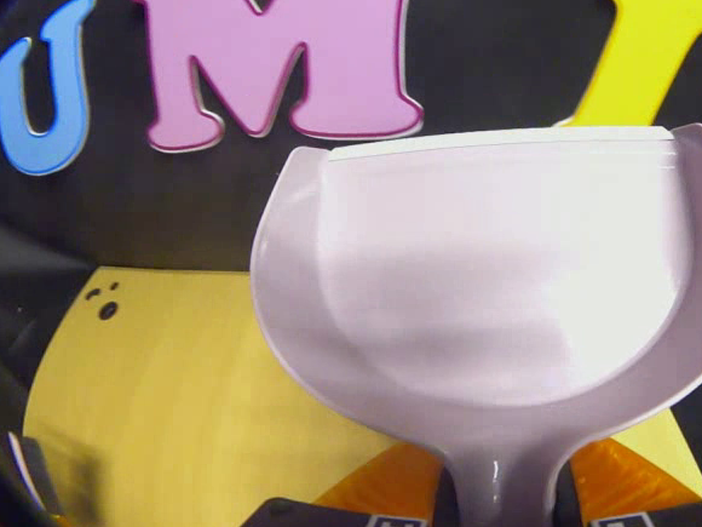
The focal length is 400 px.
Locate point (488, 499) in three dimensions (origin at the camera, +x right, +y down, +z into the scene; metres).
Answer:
(0.032, 0.080, 0.090)

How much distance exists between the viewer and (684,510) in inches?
1.73

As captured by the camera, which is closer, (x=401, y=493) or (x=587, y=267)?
(x=401, y=493)

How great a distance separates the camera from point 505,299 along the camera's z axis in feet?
0.488

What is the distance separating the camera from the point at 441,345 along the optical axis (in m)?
0.156

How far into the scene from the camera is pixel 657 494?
0.058 m

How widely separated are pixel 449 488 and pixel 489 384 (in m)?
0.061

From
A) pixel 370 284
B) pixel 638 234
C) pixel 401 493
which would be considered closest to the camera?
pixel 401 493

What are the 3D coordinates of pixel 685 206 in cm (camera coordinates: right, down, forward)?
(14.1, -2.9, 11.8)

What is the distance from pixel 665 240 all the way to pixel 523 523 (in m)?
0.138

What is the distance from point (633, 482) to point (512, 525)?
0.037 m

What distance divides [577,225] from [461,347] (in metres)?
0.077

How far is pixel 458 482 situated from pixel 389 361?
0.073 metres

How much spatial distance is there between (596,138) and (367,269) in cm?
12.6

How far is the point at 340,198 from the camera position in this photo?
0.628ft

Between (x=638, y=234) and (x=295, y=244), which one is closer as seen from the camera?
(x=638, y=234)

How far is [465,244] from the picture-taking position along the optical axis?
0.161 metres

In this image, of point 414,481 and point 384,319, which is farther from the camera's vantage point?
point 384,319

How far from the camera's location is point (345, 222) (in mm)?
188

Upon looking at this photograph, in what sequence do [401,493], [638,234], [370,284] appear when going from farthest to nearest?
[370,284]
[638,234]
[401,493]

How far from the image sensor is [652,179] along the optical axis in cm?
12.6

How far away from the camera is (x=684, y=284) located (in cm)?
11.4

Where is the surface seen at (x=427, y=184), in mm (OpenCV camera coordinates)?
(34, -41, 172)
